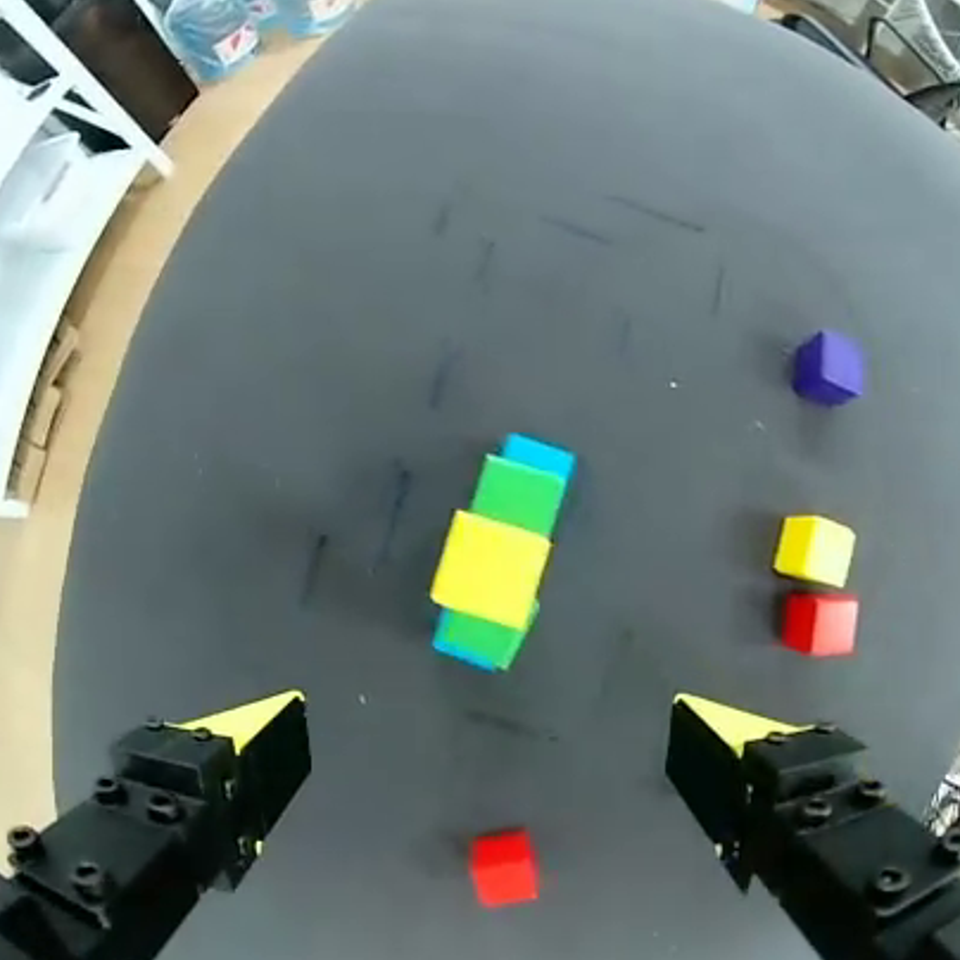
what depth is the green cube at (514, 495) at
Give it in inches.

7.4in

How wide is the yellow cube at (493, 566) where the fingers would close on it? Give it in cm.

3.2cm

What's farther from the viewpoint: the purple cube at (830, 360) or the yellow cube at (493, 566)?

the purple cube

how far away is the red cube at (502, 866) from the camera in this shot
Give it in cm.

21.5cm

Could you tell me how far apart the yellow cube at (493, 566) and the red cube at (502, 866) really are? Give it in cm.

17.4cm

